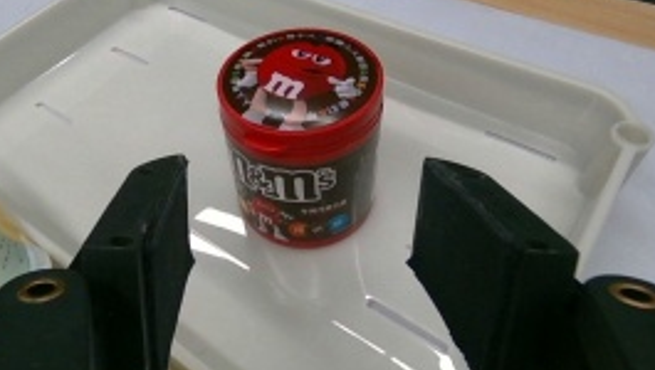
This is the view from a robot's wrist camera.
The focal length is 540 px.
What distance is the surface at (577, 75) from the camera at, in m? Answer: Roughly 0.323 m.
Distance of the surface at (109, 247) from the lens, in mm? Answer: Roughly 69 mm from the viewpoint.
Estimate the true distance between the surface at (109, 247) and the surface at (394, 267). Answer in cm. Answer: Roughly 18.2 cm in a straight line.
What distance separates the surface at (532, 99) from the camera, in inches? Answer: Its depth is about 10.9 in.
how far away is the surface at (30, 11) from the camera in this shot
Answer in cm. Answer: Somewhere near 37.5 cm.
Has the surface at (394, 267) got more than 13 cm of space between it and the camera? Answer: yep
